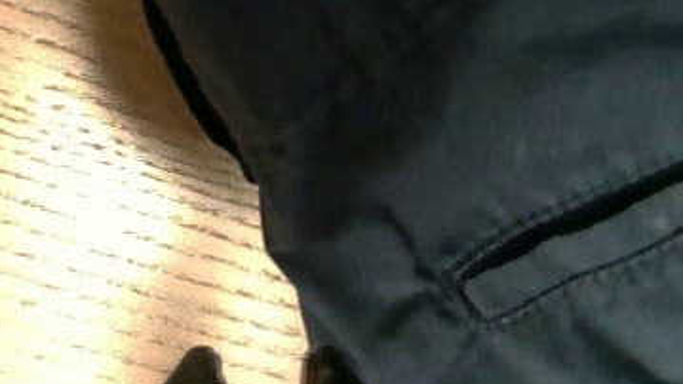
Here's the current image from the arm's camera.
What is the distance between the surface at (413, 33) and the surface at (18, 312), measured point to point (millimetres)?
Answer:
99 mm
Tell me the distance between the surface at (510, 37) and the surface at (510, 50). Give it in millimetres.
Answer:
2 mm
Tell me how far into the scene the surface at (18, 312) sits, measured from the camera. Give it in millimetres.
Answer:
126 mm
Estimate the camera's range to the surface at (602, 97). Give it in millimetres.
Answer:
116 mm
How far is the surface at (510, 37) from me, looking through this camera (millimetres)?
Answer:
106 mm
